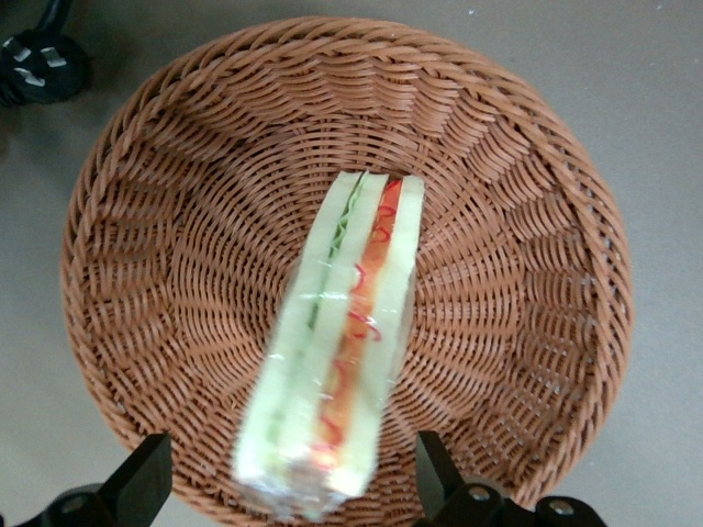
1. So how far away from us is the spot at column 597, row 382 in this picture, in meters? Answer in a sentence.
The z-distance from the camera to the spot at column 597, row 382 is 0.20 m.
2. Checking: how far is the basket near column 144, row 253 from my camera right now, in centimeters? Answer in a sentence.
The camera sees the basket near column 144, row 253 at a depth of 25 cm.
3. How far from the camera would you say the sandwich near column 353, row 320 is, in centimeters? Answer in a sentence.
The sandwich near column 353, row 320 is at a depth of 17 cm.
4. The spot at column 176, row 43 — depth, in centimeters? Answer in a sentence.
The range from the camera to the spot at column 176, row 43 is 24 cm.
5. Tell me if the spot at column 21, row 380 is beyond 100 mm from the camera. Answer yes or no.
yes
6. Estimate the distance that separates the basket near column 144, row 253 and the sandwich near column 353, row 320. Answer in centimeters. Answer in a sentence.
The Euclidean distance from the basket near column 144, row 253 to the sandwich near column 353, row 320 measures 15 cm.
